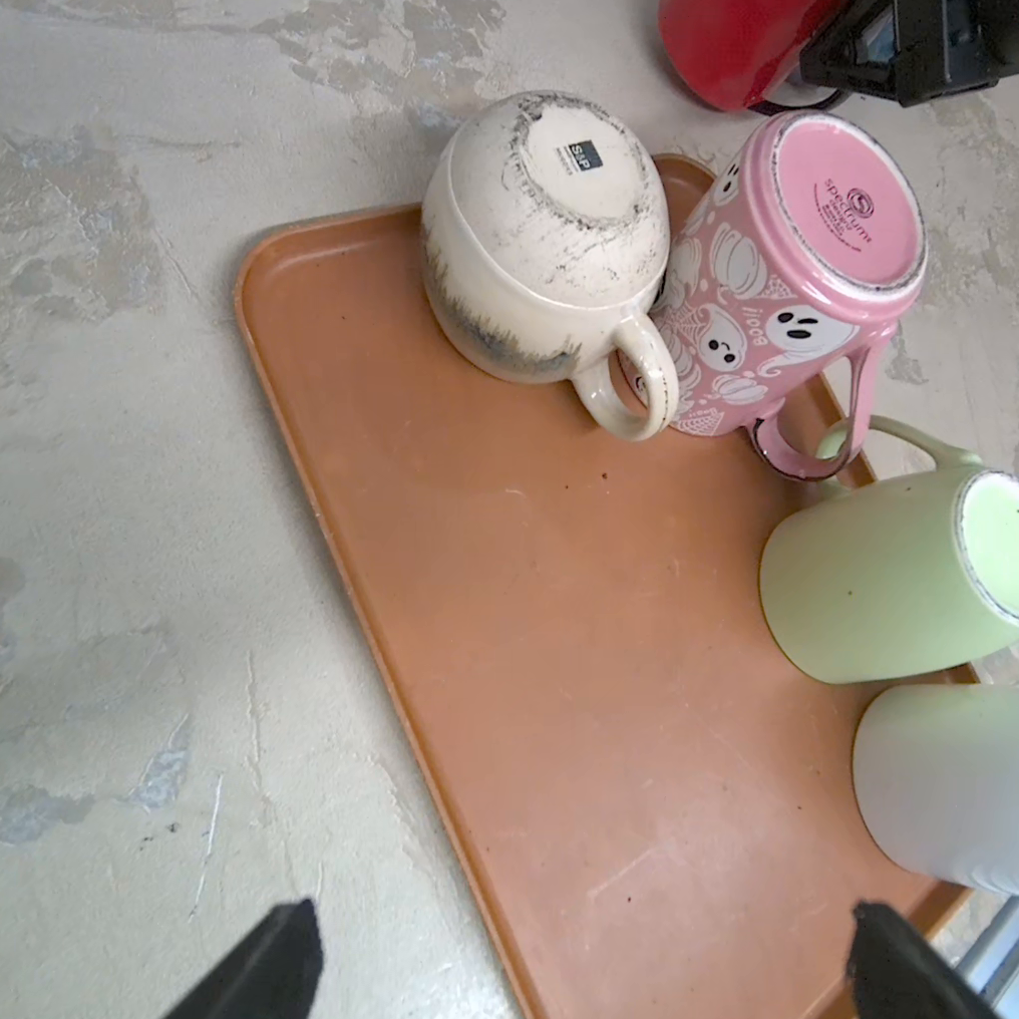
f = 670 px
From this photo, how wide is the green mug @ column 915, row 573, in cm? 11.6 centimeters
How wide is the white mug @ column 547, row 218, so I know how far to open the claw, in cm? 9.4 centimeters
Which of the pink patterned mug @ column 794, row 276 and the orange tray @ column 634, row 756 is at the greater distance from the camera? The orange tray is deeper.
